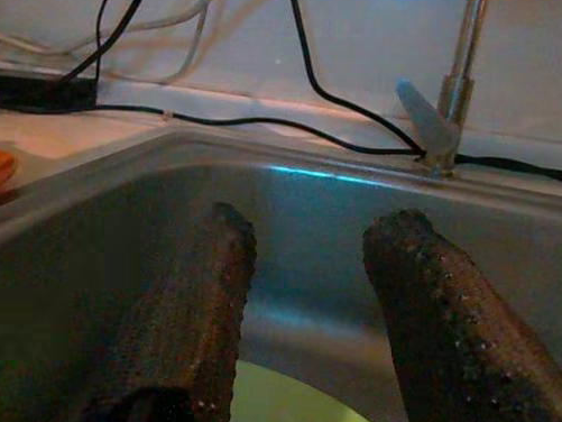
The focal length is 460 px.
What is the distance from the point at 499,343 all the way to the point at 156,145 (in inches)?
15.61

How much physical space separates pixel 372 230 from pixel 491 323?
4.2 centimetres

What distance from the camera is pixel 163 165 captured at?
381 mm

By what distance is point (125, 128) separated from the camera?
46.8cm

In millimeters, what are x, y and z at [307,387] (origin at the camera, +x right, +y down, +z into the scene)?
(23, 149, 383)

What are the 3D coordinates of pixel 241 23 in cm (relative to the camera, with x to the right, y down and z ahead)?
(-4.2, -20.0, 46.5)

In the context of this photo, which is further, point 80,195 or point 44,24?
point 44,24

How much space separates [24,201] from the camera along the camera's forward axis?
0.893ft

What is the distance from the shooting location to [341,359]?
0.43m

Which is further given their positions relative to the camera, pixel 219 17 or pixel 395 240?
pixel 219 17

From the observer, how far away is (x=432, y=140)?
1.261 feet

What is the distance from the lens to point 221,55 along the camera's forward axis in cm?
49.0

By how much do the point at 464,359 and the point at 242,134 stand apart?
44.2 centimetres

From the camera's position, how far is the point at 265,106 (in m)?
0.50

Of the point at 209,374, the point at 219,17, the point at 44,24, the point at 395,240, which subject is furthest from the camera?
the point at 44,24

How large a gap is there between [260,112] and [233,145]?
0.261ft

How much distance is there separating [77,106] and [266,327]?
333 millimetres

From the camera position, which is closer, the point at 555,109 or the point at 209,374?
the point at 209,374

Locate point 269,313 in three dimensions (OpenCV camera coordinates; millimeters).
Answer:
(-11, 100, 443)

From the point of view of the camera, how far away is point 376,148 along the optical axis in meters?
0.47

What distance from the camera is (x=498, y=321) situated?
6.4 cm

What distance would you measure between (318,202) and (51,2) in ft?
1.31

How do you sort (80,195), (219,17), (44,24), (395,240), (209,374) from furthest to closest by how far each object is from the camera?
(44,24) > (219,17) > (80,195) > (395,240) > (209,374)
